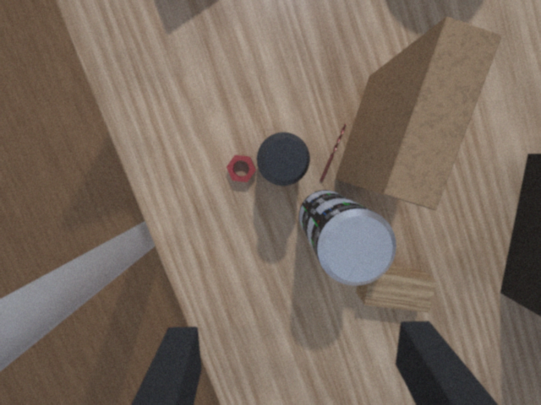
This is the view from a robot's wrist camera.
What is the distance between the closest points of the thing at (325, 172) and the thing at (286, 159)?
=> 25 millimetres.
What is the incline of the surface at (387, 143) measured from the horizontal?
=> 90 deg.
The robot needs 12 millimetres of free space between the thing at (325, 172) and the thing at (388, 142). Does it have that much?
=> No.
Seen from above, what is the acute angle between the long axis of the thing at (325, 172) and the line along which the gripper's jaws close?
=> 67 deg.
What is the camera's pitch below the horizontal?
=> 82 deg.
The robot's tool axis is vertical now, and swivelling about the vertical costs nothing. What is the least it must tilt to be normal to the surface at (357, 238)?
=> 0 deg.
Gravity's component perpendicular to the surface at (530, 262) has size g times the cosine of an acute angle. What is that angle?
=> 90 deg.
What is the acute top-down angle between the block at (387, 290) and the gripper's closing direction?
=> 8 deg.
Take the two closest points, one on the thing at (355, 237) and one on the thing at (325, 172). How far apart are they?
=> 8 millimetres.
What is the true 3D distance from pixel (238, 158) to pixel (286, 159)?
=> 101 millimetres.
